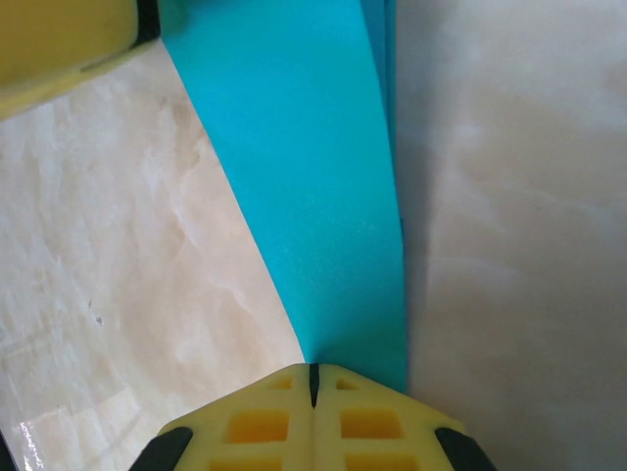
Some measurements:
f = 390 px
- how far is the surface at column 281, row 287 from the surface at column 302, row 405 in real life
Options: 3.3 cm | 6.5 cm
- 3.3 cm
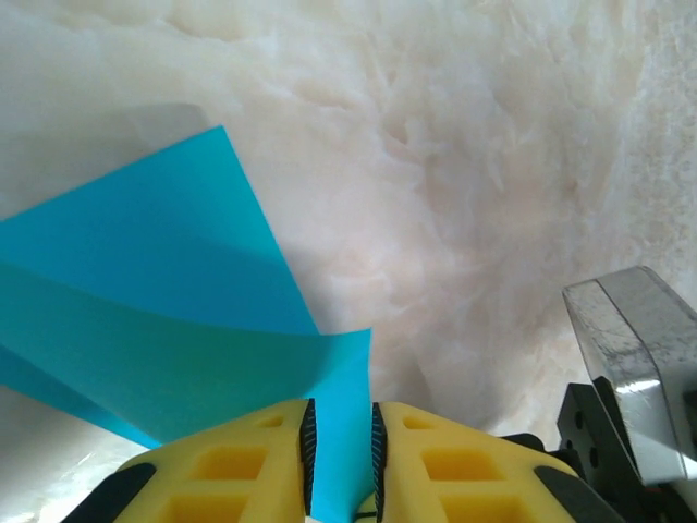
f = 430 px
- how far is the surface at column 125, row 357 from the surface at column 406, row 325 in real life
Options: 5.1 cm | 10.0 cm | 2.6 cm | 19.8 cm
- 10.0 cm
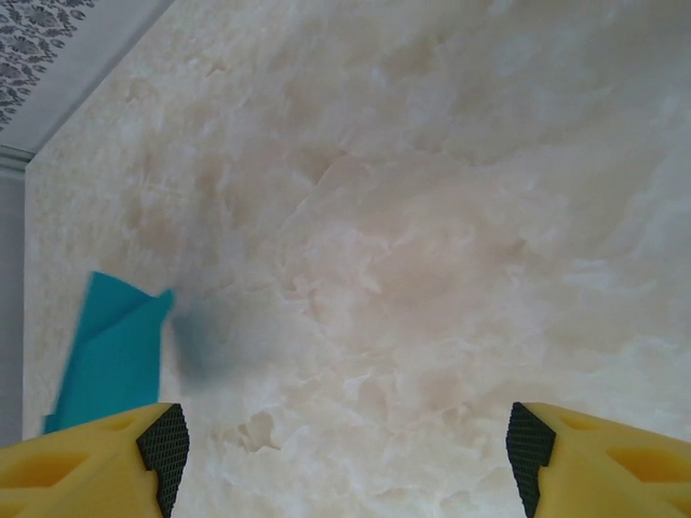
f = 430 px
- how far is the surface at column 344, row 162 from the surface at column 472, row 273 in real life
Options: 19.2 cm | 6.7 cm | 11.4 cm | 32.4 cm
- 11.4 cm
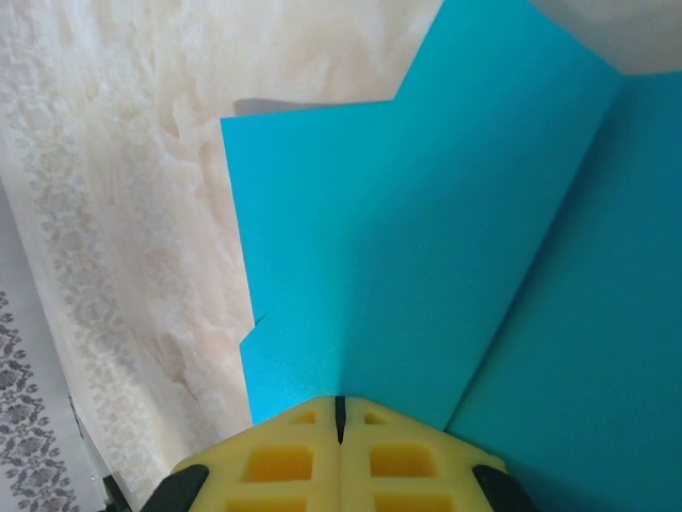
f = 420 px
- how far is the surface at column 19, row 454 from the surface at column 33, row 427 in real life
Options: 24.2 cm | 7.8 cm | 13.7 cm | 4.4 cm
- 4.4 cm
